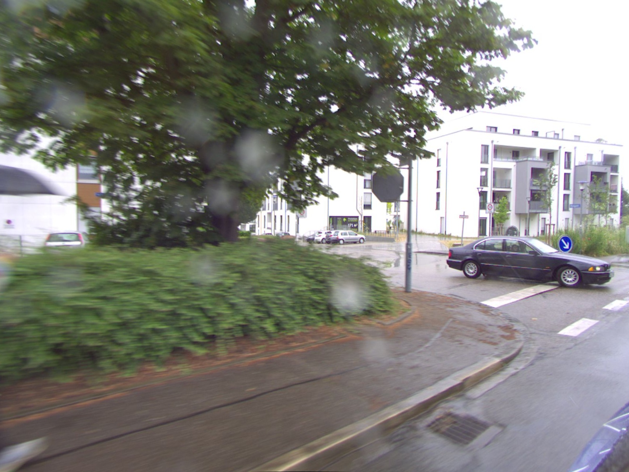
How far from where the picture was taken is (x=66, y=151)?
800cm

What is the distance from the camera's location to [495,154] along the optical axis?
51.8m

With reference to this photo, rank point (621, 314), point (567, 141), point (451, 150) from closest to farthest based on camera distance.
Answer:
point (621, 314)
point (451, 150)
point (567, 141)

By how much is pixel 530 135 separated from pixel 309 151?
5487 centimetres

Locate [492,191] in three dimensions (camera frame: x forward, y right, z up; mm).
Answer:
(52026, 23380, 5675)

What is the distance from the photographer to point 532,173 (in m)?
51.8

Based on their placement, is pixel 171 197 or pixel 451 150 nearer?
pixel 171 197

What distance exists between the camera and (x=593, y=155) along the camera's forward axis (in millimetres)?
58638

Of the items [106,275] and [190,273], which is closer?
[106,275]

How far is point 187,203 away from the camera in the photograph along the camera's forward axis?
22.8 feet

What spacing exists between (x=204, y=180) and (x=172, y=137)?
62.3 inches

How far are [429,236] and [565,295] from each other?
48.8 metres

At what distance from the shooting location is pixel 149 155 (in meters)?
9.06

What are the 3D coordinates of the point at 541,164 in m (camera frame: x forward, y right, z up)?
(52.33, 29.85, 9.13)

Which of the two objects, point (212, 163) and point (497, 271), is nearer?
point (212, 163)

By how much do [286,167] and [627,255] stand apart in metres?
21.4

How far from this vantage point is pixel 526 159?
52.2 m

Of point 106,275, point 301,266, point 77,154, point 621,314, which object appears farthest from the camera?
point 77,154

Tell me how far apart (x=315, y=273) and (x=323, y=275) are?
0.38 ft

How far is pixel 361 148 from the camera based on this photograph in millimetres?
6504

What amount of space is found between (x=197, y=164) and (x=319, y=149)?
231 cm

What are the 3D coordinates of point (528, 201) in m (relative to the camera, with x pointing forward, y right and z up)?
(52.03, 28.03, 4.37)

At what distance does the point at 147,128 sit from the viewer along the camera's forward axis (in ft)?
17.7
